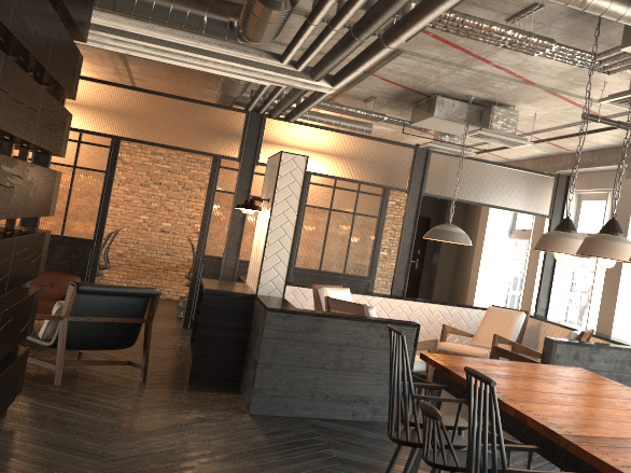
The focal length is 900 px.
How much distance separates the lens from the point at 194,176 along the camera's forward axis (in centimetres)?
1634

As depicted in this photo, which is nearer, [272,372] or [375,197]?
[272,372]

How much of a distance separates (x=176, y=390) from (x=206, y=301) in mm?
811

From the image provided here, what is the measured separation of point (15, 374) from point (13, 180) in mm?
1832

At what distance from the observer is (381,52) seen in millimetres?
6259

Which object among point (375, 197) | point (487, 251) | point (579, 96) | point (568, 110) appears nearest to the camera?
point (579, 96)

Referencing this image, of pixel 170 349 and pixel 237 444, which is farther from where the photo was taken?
pixel 170 349

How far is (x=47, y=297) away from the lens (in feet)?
35.2

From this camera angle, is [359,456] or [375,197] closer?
[359,456]

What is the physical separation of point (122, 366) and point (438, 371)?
4.23m

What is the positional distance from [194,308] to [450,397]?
14.4ft

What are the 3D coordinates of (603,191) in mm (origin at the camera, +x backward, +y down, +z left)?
(-12016, -643, -3768)

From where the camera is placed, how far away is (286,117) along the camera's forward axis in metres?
11.7

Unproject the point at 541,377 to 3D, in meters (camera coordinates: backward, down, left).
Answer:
(-5.37, 0.86, -1.29)

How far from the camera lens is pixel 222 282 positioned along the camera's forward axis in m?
9.62

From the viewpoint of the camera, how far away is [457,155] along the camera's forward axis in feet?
39.2

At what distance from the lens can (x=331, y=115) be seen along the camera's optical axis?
1248cm

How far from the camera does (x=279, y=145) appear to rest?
38.4 feet

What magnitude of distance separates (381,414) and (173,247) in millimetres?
9157

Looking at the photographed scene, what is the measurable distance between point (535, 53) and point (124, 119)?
21.1 ft

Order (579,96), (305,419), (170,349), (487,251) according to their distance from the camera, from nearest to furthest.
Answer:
1. (305,419)
2. (579,96)
3. (170,349)
4. (487,251)

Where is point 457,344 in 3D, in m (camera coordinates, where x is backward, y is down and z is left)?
(-10.17, 1.20, -1.49)

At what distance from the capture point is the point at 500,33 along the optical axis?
18.7 feet
